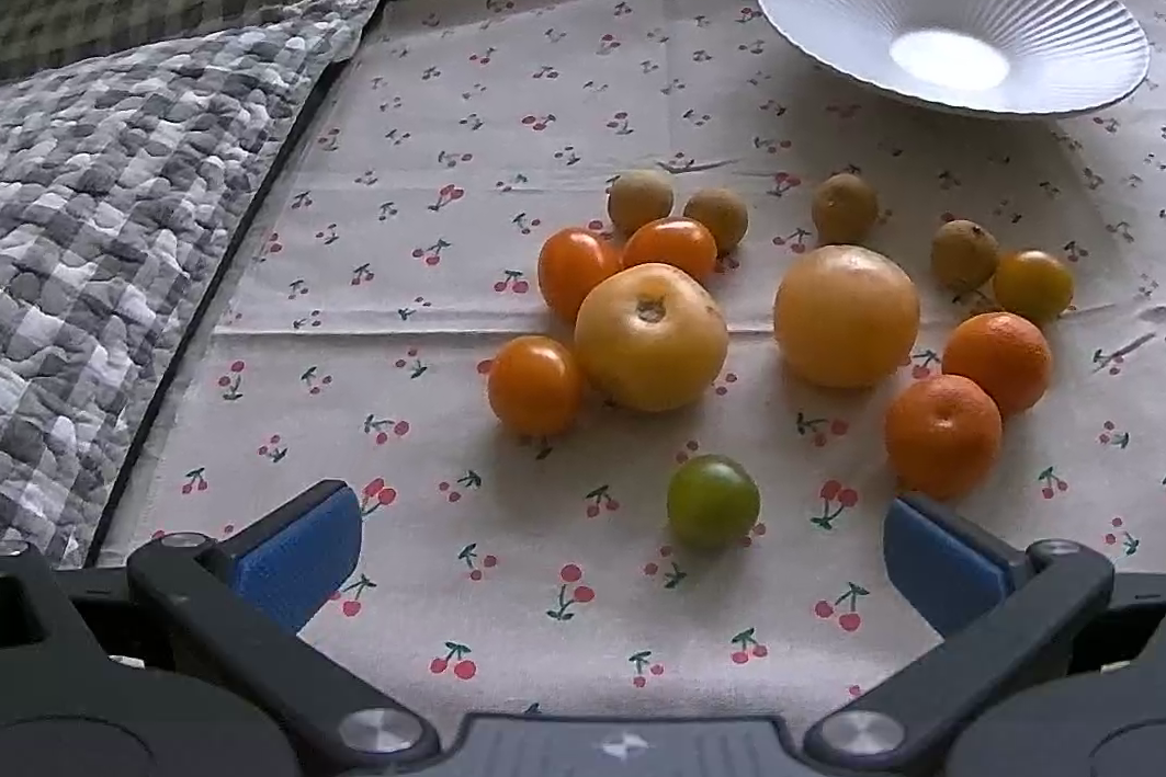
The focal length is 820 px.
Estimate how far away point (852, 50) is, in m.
0.404
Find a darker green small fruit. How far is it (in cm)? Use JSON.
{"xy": [711, 500], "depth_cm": 23.7}
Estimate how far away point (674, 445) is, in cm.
27.3
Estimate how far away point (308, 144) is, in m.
0.406
